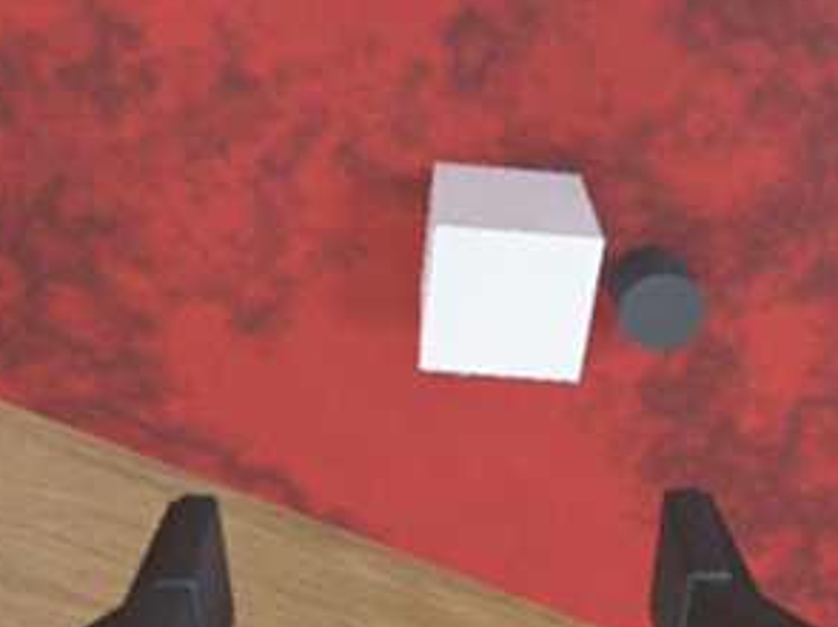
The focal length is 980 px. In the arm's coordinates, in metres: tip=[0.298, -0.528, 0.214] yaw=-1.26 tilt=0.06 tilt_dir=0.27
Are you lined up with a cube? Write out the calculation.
Cube: pixel (508, 272)
Going straight down, the gripper lands at: (433, 113)
Error right in the image ~ 0.023 m
Error up in the image ~ -0.036 m
Image right, in the arm's axes = (cos(yaw), sin(yaw)) = (cos(-1.26), sin(-1.26)) = (0.306, -0.952)
Image up, in the arm's axes = (-sin(yaw), cos(yaw)) = (0.952, 0.306)
Move = error right * image right + error up * image up = 0.023 * (0.306, -0.952) + (-0.036) * (0.952, 0.306) = (-0.027, -0.033) m
Target = tip + move = (0.298, -0.528) + (-0.027, -0.033) = (0.271, -0.561) m
Length of the move = sqrt((-0.027)**2 + (-0.033)**2) = 0.043 m
Lined up (within 0.02 m)? 0.043 >= 0.02, so no
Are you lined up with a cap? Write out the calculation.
Cap: pixel (654, 297)
Going straight down, the gripper lands at: (433, 113)
Error right in the image ~ 0.078 m
Error up in the image ~ -0.063 m
Image right, in the arm's axes = (cos(yaw), sin(yaw)) = (cos(-1.26), sin(-1.26)) = (0.306, -0.952)
Image up, in the arm's axes = (-sin(yaw), cos(yaw)) = (0.952, 0.306)
Move = error right * image right + error up * image up = 0.078 * (0.306, -0.952) + (-0.063) * (0.952, 0.306) = (-0.036, -0.094) m
Target = tip + move = (0.298, -0.528) + (-0.036, -0.094) = (0.262, -0.622) m
Length of the move = sqrt((-0.036)**2 + (-0.094)**2) = 0.101 m
Lined up (within 0.02 m)? 0.101 >= 0.02, so no
